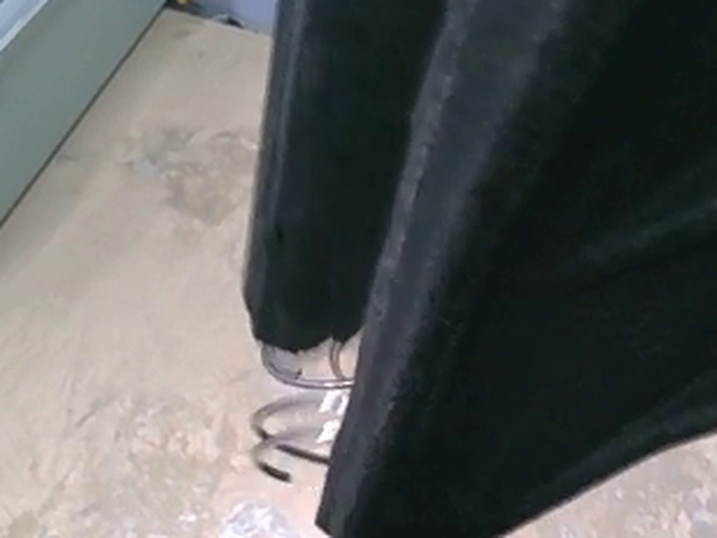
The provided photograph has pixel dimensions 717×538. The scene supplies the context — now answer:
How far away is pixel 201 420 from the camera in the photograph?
0.46 m

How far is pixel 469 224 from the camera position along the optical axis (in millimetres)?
68

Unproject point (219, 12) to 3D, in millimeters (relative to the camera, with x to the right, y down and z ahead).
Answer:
(-98, -185, 777)

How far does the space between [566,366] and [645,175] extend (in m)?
0.02

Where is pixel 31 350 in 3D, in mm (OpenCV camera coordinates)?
(-153, 40, 494)

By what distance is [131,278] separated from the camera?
1.740 ft

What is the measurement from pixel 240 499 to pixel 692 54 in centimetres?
39.2

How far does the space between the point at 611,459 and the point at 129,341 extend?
434mm

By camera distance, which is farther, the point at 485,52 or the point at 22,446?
the point at 22,446

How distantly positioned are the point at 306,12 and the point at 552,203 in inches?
1.38

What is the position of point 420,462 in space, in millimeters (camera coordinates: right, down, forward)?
(5, 16, 80)

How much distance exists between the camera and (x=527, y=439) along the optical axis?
82mm

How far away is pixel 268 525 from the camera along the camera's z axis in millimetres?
421

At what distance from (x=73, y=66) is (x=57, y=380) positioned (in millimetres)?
196

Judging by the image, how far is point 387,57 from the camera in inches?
3.77

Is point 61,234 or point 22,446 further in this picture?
point 61,234

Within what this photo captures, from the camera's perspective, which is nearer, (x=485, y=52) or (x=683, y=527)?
(x=485, y=52)

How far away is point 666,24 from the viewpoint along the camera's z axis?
0.06 m

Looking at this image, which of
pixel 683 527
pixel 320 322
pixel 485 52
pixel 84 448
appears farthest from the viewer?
pixel 84 448

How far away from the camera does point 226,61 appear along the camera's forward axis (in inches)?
26.62

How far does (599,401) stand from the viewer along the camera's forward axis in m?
0.08

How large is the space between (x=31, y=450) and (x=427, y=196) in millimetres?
416

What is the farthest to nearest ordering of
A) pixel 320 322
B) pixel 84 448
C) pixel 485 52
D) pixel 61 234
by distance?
pixel 61 234 → pixel 84 448 → pixel 320 322 → pixel 485 52
